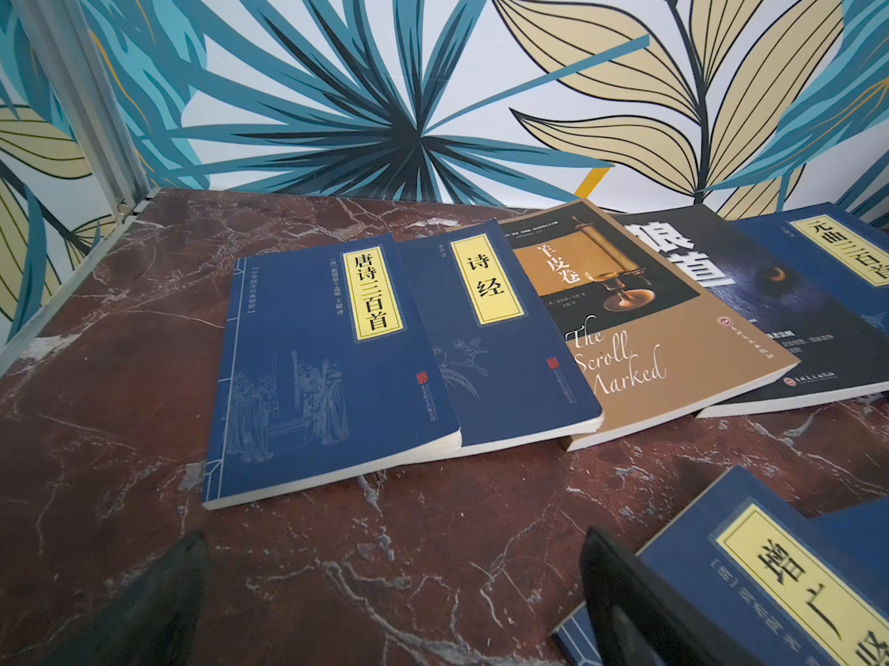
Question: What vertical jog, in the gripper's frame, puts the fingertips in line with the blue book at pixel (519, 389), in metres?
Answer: It's 0.039 m down.

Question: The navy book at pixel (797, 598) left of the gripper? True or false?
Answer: false

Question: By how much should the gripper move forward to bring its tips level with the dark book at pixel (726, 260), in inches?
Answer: That'd be 9.9 in.

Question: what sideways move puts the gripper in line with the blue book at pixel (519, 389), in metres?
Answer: My estimate is 0.073 m to the right.

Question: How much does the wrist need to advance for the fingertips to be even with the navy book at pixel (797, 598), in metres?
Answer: 0.032 m or so.

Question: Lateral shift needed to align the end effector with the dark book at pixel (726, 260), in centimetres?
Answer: I'd say 28.8 cm to the right.

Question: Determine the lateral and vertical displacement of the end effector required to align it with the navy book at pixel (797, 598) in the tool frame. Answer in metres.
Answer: Shift 0.173 m to the right and 0.079 m down.

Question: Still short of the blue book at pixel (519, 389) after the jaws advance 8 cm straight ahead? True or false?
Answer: true

